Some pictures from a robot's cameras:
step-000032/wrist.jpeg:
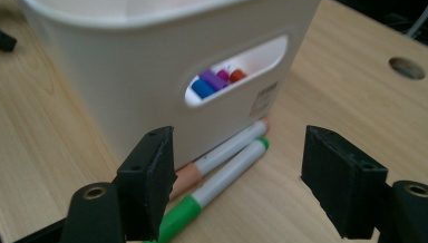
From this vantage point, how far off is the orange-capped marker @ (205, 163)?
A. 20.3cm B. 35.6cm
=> A. 20.3cm
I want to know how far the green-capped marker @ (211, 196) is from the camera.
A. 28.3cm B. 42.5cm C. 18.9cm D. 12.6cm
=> C. 18.9cm
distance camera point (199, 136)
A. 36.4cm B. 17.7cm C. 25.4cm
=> B. 17.7cm
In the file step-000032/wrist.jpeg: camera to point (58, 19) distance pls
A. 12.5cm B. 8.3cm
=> B. 8.3cm
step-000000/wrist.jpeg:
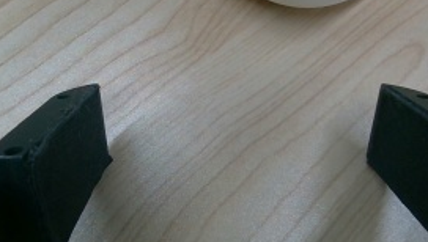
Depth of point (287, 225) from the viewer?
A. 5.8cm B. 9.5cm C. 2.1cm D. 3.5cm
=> B. 9.5cm
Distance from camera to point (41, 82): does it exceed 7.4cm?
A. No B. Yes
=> B. Yes
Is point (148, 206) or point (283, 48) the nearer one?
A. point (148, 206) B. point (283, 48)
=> A. point (148, 206)
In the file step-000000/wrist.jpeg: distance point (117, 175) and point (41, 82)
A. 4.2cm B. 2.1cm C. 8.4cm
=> A. 4.2cm
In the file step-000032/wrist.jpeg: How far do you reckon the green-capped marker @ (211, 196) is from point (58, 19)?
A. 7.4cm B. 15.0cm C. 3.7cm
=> B. 15.0cm
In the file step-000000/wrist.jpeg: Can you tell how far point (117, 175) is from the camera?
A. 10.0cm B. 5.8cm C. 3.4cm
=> A. 10.0cm
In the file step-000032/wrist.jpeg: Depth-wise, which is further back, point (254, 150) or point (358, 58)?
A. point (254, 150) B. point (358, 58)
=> B. point (358, 58)
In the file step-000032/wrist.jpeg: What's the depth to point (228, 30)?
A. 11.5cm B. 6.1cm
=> A. 11.5cm
